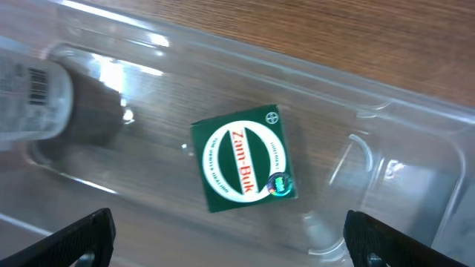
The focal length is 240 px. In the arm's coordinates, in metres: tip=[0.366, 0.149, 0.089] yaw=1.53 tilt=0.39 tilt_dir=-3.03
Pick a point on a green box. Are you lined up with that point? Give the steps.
Green box: at (245, 164)
Where the gripper would land: (242, 180)
Gap right in the image: about 0.003 m
Gap up in the image: about 0.011 m
Image right, in the arm's axes = (cos(yaw), sin(yaw)) = (cos(1.53), sin(1.53)) = (0.041, 0.999)
Image up, in the arm's axes = (-sin(yaw), cos(yaw)) = (-0.999, 0.041)
Move = gap right * image right + gap up * image up = 0.003 * (0.041, 0.999) + 0.011 * (-0.999, 0.041) = (-0.011, 0.003) m
Goal = tip + move = (0.366, 0.149) + (-0.011, 0.003) = (0.355, 0.152) m
Distance to move = sqrt((-0.011)^2 + 0.003^2) = 0.011 m
Lined up (within 0.02 m)? 0.011 < 0.02, so yes
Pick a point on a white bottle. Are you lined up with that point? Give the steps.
White bottle: at (35, 80)
Where the gripper would land: (242, 180)
Gap right in the image: about -0.145 m
Gap up in the image: about 0.068 m
Image right, in the arm's axes = (cos(yaw), sin(yaw)) = (cos(1.53), sin(1.53)) = (0.041, 0.999)
Image up, in the arm's axes = (-sin(yaw), cos(yaw)) = (-0.999, 0.041)
Move = gap right * image right + gap up * image up = -0.145 * (0.041, 0.999) + 0.068 * (-0.999, 0.041) = (-0.074, -0.142) m
Goal = tip + move = (0.366, 0.149) + (-0.074, -0.142) = (0.292, 0.007) m
Distance to move = sqrt((-0.074)^2 + (-0.142)^2) = 0.160 m
Lined up (within 0.02 m)? 0.160 >= 0.02, so no
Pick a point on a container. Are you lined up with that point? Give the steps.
Container: at (381, 144)
Where the gripper would land: (242, 180)
Gap right in the image: about 0.106 m
Gap up in the image: about 0.022 m
Image right, in the arm's axes = (cos(yaw), sin(yaw)) = (cos(1.53), sin(1.53)) = (0.041, 0.999)
Image up, in the arm's axes = (-sin(yaw), cos(yaw)) = (-0.999, 0.041)
Move = gap right * image right + gap up * image up = 0.106 * (0.041, 0.999) + 0.022 * (-0.999, 0.041) = (-0.018, 0.107) m
Goal = tip + move = (0.366, 0.149) + (-0.018, 0.107) = (0.348, 0.256) m
Distance to move = sqrt((-0.018)^2 + 0.107^2) = 0.109 m
Lined up (within 0.02 m)? 0.109 >= 0.02, so no
